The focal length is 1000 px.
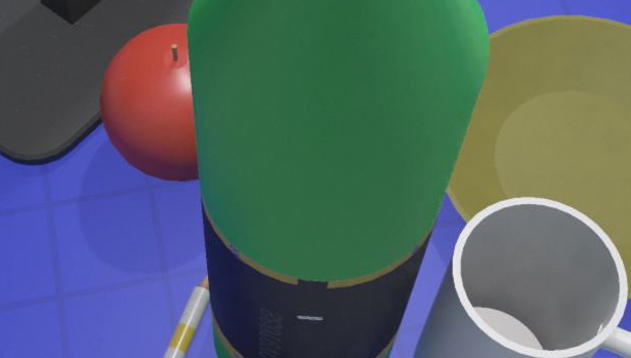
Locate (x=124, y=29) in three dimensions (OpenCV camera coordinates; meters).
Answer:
(-0.108, -0.085, 0.563)

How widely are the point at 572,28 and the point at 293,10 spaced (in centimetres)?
35.5

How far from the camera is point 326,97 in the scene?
25.7cm

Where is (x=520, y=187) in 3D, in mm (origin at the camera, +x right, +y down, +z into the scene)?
(109, 4, 533)

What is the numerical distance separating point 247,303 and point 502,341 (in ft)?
0.315

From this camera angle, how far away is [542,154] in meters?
0.544

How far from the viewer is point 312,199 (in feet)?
0.938

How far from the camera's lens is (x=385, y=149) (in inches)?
10.52

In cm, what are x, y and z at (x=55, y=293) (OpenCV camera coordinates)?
(-12.8, 5.7, 49.2)

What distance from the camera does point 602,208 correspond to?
529 mm

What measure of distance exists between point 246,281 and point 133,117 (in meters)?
0.149

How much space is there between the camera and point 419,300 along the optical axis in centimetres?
50.1

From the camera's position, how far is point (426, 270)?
510 millimetres

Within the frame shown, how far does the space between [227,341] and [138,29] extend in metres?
0.215

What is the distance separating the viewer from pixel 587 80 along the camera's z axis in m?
0.567

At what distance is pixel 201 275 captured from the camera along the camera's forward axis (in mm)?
501
